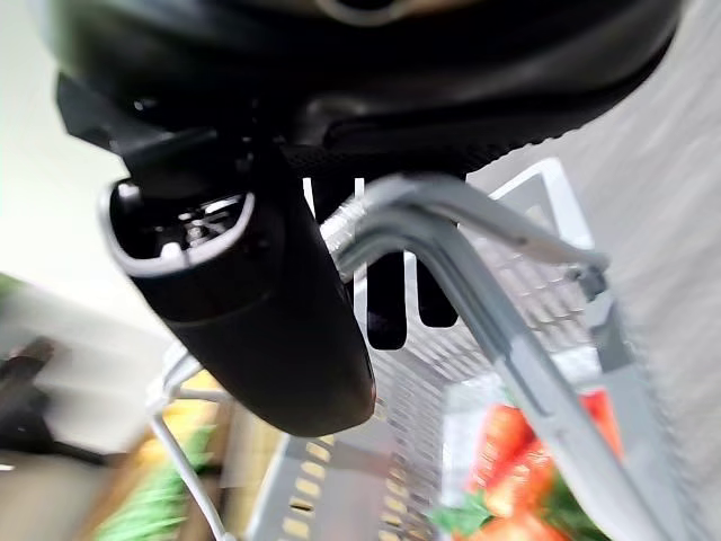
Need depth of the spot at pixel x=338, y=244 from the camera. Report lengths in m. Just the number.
0.088
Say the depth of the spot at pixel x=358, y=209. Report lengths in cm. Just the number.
8.4
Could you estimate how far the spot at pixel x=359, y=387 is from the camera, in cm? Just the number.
8.1
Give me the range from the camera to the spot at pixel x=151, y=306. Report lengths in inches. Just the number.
2.1
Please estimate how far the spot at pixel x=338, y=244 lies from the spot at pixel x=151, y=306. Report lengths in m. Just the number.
0.046
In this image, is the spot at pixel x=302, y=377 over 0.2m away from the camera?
no
